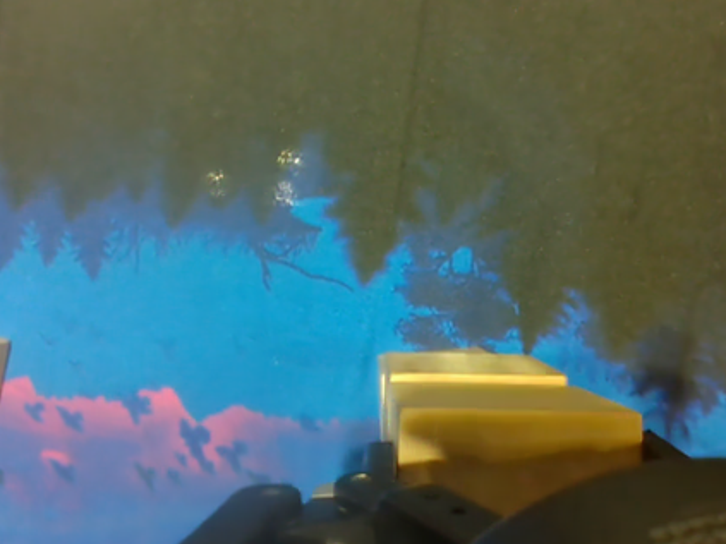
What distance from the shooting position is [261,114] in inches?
16.76

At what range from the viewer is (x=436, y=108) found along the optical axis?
1.405ft

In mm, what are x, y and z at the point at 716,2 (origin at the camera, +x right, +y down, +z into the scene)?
(198, -151, 432)

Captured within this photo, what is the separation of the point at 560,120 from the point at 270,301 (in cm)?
18.9

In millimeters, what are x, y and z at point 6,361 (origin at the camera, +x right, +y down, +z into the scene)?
(-191, 48, 421)

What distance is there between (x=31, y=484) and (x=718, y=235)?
1.314ft

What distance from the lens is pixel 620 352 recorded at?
0.43 meters

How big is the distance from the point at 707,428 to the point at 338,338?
21.3cm

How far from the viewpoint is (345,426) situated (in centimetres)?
42.8

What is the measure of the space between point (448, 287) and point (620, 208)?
10.6cm

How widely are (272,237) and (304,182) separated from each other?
3.5 cm

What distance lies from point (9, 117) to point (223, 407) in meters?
0.19

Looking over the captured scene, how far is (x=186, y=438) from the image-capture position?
1.394ft

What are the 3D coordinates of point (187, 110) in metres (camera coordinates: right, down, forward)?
(-0.095, -0.088, 0.424)

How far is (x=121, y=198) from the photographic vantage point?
42.4cm

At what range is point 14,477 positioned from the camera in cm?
42.2

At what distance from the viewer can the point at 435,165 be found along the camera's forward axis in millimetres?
428

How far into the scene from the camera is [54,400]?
42.3 centimetres
